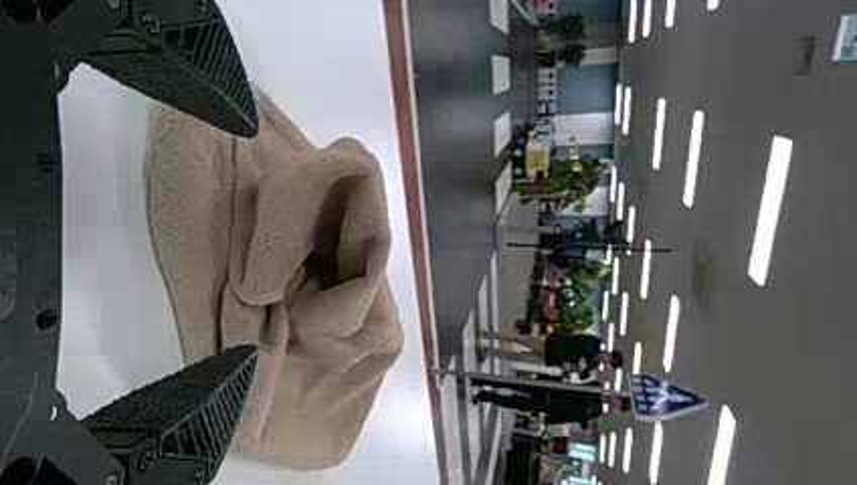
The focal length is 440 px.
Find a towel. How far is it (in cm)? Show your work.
Position in the image: (269, 219)
Opposite edges: (170, 298), (384, 267)
Apparent size = sqrt((384 - 170)**2 + (298 - 267)**2) = 216 px
Physical size ~ 14.6 cm
Distance = focal length * physical size / apparent size = 440 * 14.6 / 216 = 29.7 cm
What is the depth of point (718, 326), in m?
4.84
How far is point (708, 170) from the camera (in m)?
5.30
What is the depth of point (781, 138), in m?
3.49
